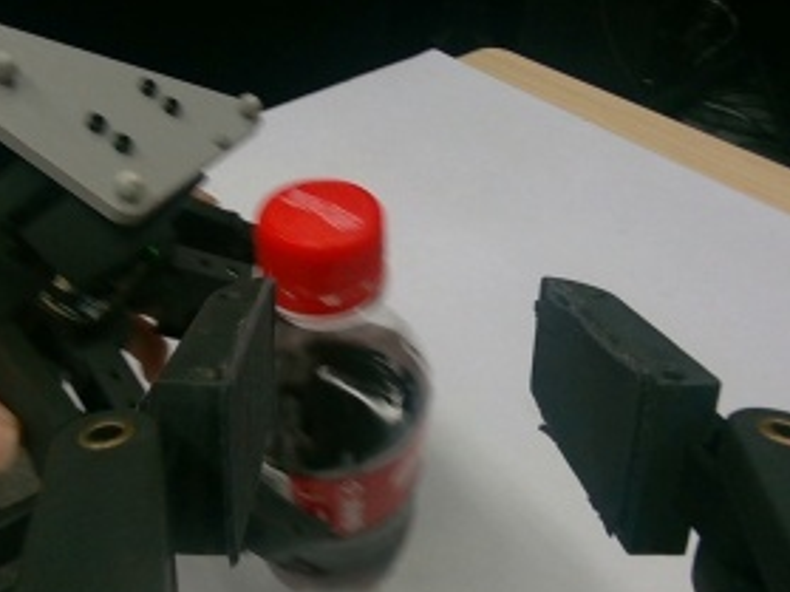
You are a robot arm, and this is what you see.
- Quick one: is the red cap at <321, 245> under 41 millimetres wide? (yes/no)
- yes
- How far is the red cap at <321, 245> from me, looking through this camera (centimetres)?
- 13.8 centimetres
